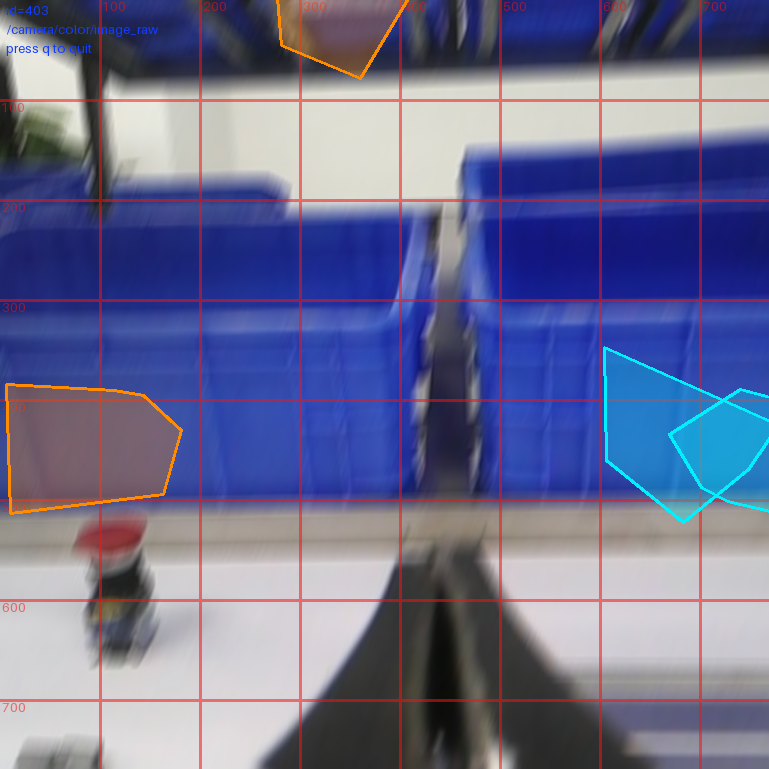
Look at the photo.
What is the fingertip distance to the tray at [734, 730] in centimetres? 35.8 centimetres
